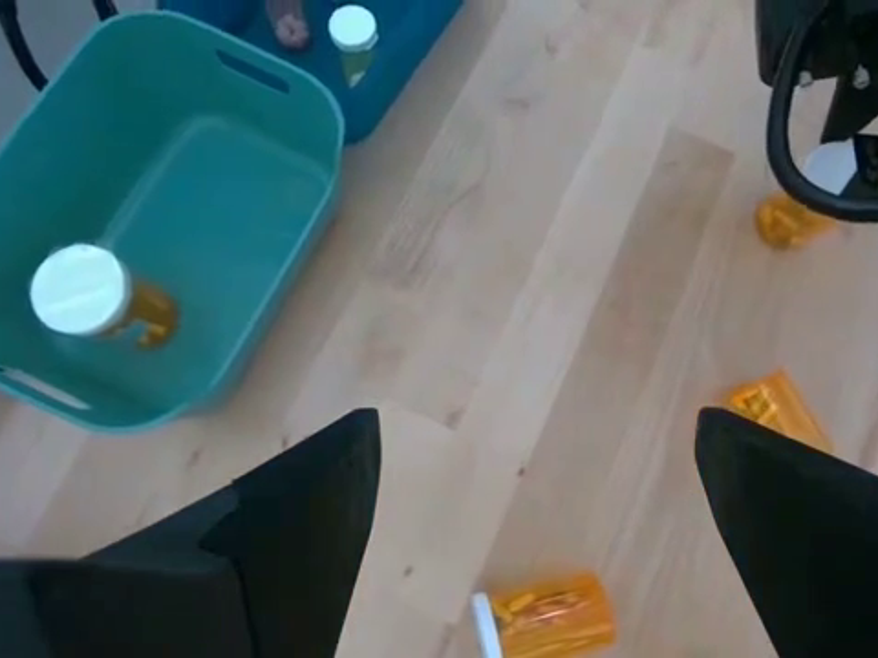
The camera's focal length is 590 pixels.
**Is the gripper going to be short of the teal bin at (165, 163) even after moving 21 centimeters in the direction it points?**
yes

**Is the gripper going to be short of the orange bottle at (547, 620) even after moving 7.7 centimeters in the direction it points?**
yes

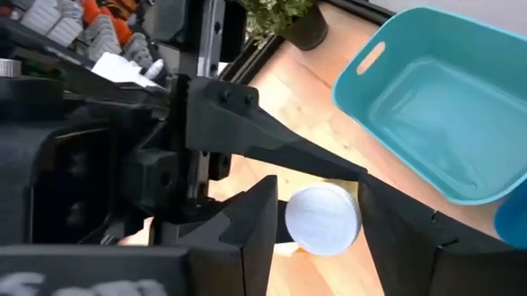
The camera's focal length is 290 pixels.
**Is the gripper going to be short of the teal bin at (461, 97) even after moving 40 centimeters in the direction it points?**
no

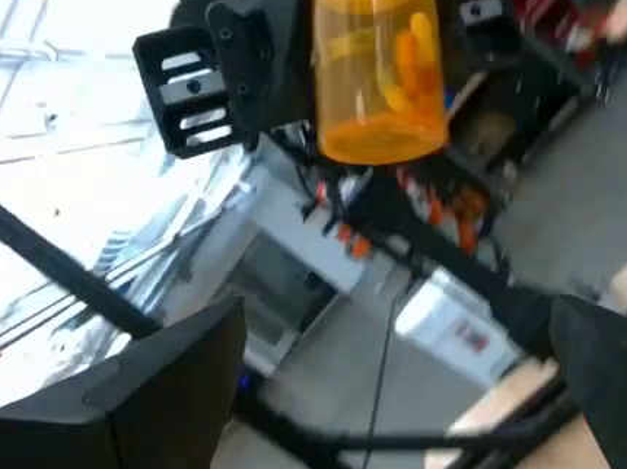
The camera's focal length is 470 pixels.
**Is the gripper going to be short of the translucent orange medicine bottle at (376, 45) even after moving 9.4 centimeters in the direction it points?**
no

